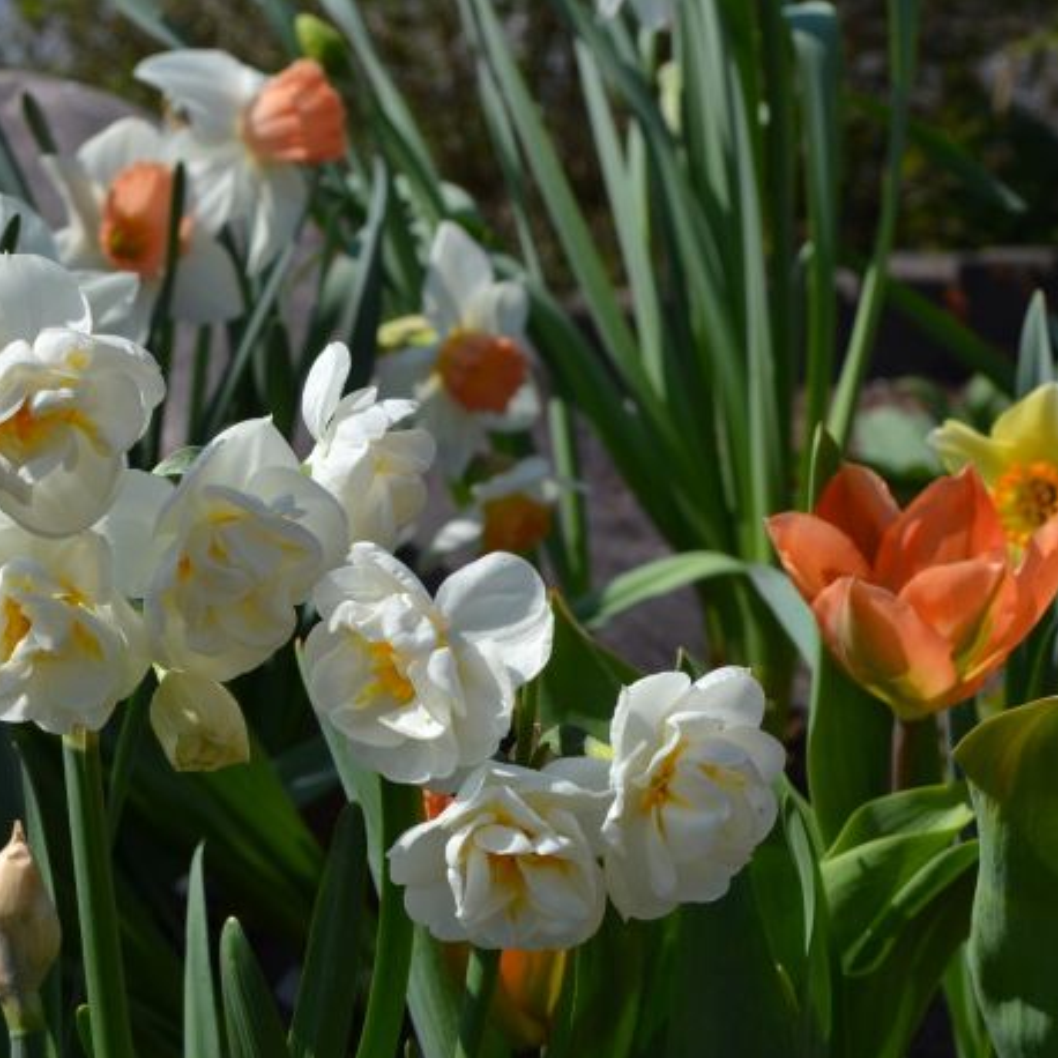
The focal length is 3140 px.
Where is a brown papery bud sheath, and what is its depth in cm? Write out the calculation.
Location: (17, 932)
Edge pixels: (12, 828), (24, 1031)
Size in the image = sqrt((24 - 12)^2 + (1031 - 828)^2) = 203 px
True size: about 3.8 cm
Distance from the camera = focal length * true size / size in the image = 3140 * 3.8 / 203 = 58.8 cm
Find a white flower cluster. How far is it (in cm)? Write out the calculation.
Location: (604, 821)
Edge pixels: (410, 913), (775, 742)
Size in the image = sqrt((775 - 410)^2 + (913 - 742)^2) = 403 px
True size: about 7.0 cm
Distance from the camera = focal length * true size / size in the image = 3140 * 7.0 / 403 = 54.5 cm
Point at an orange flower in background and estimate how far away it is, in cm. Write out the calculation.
Location: (920, 583)
Edge pixels: (779, 555), (1047, 606)
Size in the image = sqrt((1047 - 779)^2 + (606 - 555)^2) = 273 px
True size: about 5.9 cm
Distance from the camera = focal length * true size / size in the image = 3140 * 5.9 / 273 = 67.9 cm
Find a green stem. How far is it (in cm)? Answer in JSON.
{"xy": [112, 1017], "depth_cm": 59.8}
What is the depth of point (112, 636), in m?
0.528
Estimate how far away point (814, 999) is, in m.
0.673
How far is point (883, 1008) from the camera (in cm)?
72.9
